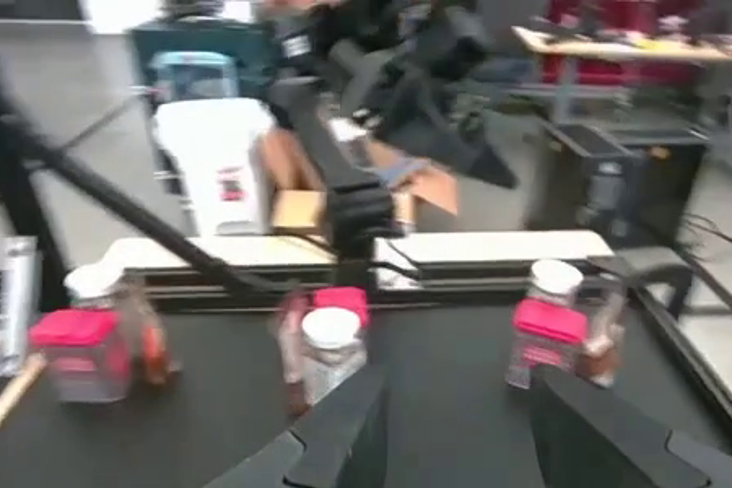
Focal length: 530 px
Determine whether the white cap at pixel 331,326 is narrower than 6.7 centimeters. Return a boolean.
true

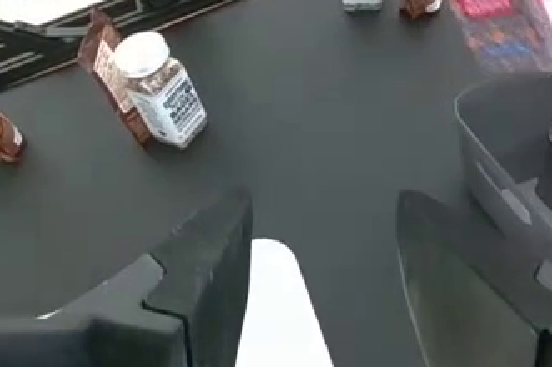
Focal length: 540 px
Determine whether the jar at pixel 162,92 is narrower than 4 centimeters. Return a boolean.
false

